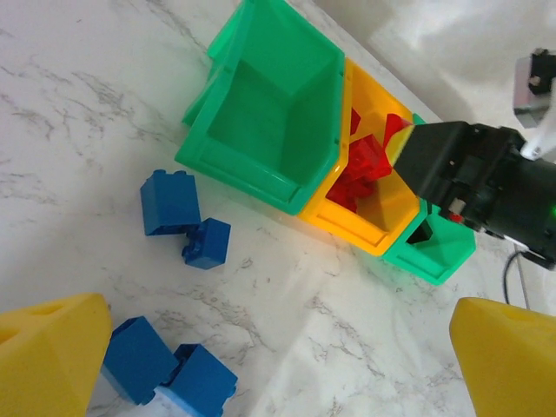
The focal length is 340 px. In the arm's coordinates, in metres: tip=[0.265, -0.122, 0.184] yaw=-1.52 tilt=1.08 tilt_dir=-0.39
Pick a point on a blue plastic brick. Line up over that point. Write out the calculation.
Blue plastic brick: pixel (168, 195)
Spot straight below the gripper: (126, 331)
Error right in the picture ≈ 0.012 m
Error up in the picture ≈ 0.092 m
Picture right, in the arm's axes = (cos(yaw), sin(yaw)) = (cos(-1.52), sin(-1.52)) = (0.051, -0.999)
Picture up, in the arm's axes = (-sin(yaw), cos(yaw)) = (0.999, 0.051)
Move = error right × picture right + error up × picture up = 0.012 × (0.051, -0.999) + 0.092 × (0.999, 0.051) = (0.093, -0.007) m
New position = tip + move = (0.265, -0.122) + (0.093, -0.007) = (0.358, -0.129) m
Distance to move = √(0.093² + (-0.007)²) = 0.093 m
Lined up before moving (within 0.02 m)? 0.093 ≥ 0.02, so no
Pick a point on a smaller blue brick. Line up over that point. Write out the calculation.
Smaller blue brick: pixel (205, 252)
Spot straight below the gripper: (126, 331)
Error right in the picture ≈ 0.044 m
Error up in the picture ≈ 0.056 m
Picture right, in the arm's axes = (cos(yaw), sin(yaw)) = (cos(-1.52), sin(-1.52)) = (0.051, -0.999)
Picture up, in the arm's axes = (-sin(yaw), cos(yaw)) = (0.999, 0.051)
Move = error right × picture right + error up × picture up = 0.044 × (0.051, -0.999) + 0.056 × (0.999, 0.051) = (0.058, -0.041) m
New position = tip + move = (0.265, -0.122) + (0.058, -0.041) = (0.323, -0.163) m
Distance to move = √(0.058² + (-0.041)²) = 0.071 m
Lined up before moving (within 0.02 m)? 0.071 ≥ 0.02, so no
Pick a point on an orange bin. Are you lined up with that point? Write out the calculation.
Orange bin: pixel (385, 213)
Spot straight below the gripper: (126, 331)
Error right in the picture ≈ 0.249 m
Error up in the picture ≈ 0.137 m
Picture right, in the arm's axes = (cos(yaw), sin(yaw)) = (cos(-1.52), sin(-1.52)) = (0.051, -0.999)
Picture up, in the arm's axes = (-sin(yaw), cos(yaw)) = (0.999, 0.051)
Move = error right × picture right + error up × picture up = 0.249 × (0.051, -0.999) + 0.137 × (0.999, 0.051) = (0.150, -0.242) m
New position = tip + move = (0.265, -0.122) + (0.150, -0.242) = (0.415, -0.364) m
Distance to move = √(0.150² + (-0.242)²) = 0.285 m
Lined up (within 0.02 m)? 0.285 ≥ 0.02, so no
